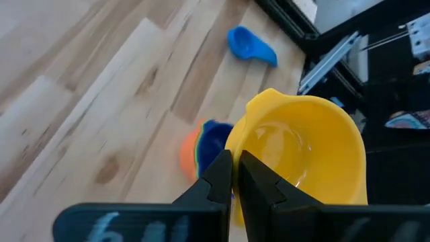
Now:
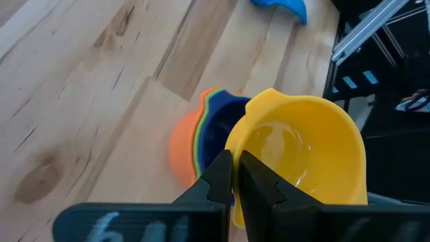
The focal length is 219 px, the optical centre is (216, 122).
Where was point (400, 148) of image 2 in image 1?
[392, 163]
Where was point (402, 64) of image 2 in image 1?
[361, 90]
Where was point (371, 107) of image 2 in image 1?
[364, 123]
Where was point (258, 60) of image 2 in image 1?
[239, 96]
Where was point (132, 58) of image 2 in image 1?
[156, 99]
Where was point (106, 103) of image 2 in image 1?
[142, 127]
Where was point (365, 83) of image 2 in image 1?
hidden
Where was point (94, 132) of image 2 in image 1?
[135, 144]
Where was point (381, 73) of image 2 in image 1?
[345, 99]
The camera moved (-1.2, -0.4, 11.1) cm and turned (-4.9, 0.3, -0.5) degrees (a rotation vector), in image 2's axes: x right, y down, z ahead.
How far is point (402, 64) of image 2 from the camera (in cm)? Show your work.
Same point in image 1: (361, 90)
Lens distortion: small
Corrected for the turn = (361, 90) rotated by (4.9, -0.3, 0.5) degrees = (362, 72)
Shift in x = 362 - 402 = -40 px
Pixels from centre = 362 - 216 = 146 px
Depth = (focal length × move right - pixels from centre × move ahead) / shift = (219 × (-1.2) - 146 × 11.1) / (-40) = (-262.8 - 1620.6) / (-40) = -1883.4 / (-40) = 47.1 cm
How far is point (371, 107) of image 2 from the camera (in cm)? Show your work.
Same point in image 1: (364, 123)
Lens distortion: small
Corrected for the turn = (364, 123) rotated by (4.9, -0.3, 0.5) degrees = (363, 106)
Shift in x = 363 - 371 = -8 px, too small to triangulate
Depth by eye ≈ 223.8 cm
